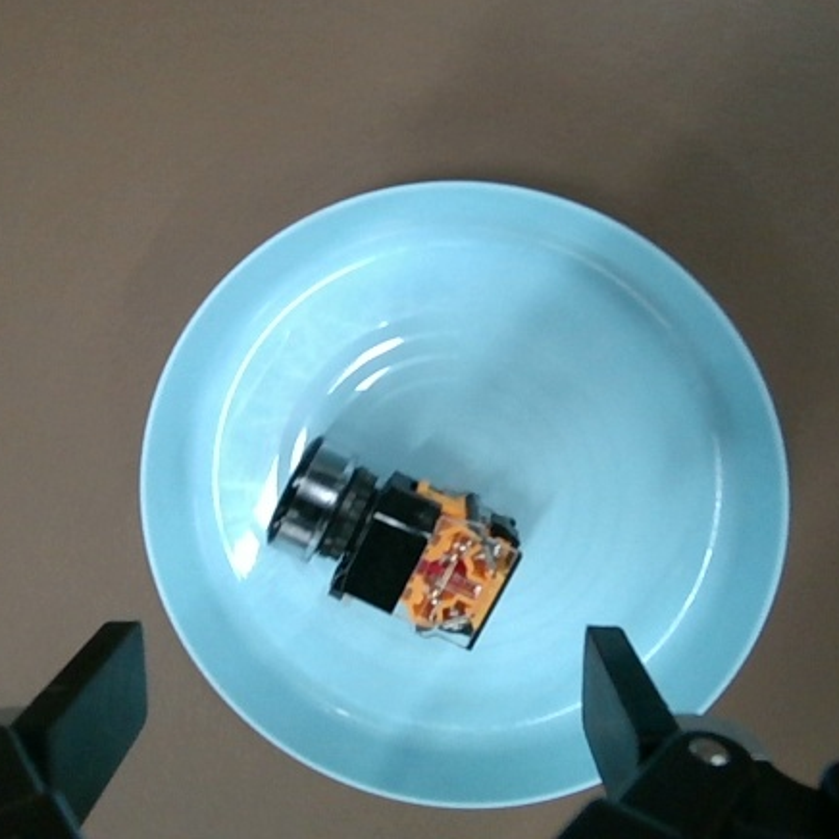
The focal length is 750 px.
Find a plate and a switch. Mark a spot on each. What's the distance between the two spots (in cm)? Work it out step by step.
Plate: pixel (657, 356), depth ≈ 21.3 cm
Switch: pixel (395, 551), depth ≈ 20.4 cm
Difference in the image plane ≈ 9.2 cm
Depth difference = 21.3 - 20.4 = 0.9 cm
Total distance = √(difference in the image plane² + depth difference²) = √(9.2² + 0.9²) = 9.2 cm
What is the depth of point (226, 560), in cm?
23.6
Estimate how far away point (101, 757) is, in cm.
13.1
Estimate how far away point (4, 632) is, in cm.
25.7
